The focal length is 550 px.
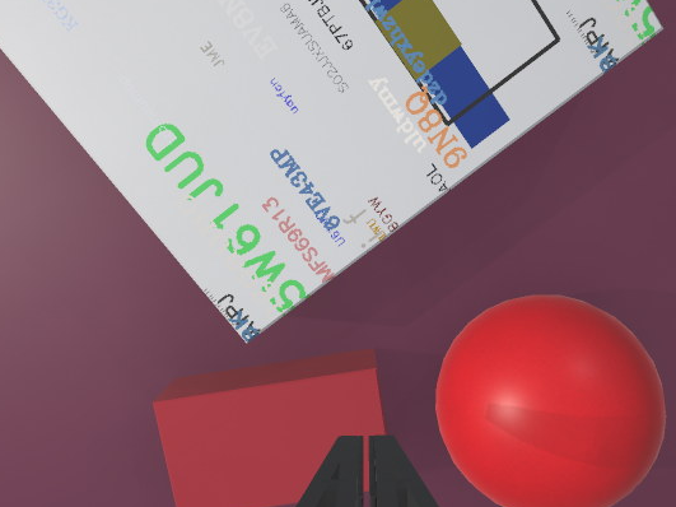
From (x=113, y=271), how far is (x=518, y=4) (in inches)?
5.97

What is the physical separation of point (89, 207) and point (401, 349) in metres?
0.117

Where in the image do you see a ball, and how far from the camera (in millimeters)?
[550, 407], 132 millimeters

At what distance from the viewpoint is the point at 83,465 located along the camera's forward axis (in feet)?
0.664

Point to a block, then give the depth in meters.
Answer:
[264, 429], 0.175 meters

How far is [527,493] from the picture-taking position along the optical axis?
137 millimetres

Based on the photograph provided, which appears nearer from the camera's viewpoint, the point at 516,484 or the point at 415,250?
the point at 516,484

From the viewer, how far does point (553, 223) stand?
0.190 m

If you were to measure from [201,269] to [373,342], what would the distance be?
2.78 inches

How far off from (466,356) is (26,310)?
0.150 meters

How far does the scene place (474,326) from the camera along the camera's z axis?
0.160 meters

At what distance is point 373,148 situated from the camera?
14.9 cm

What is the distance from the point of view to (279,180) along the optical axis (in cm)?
15.1

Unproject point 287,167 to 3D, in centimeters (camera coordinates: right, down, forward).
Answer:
(-1.3, -2.3, 15.1)

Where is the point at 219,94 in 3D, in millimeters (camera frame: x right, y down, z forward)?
(-30, -41, 149)

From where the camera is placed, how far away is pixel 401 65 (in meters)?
0.147

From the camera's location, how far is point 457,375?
15.2 cm
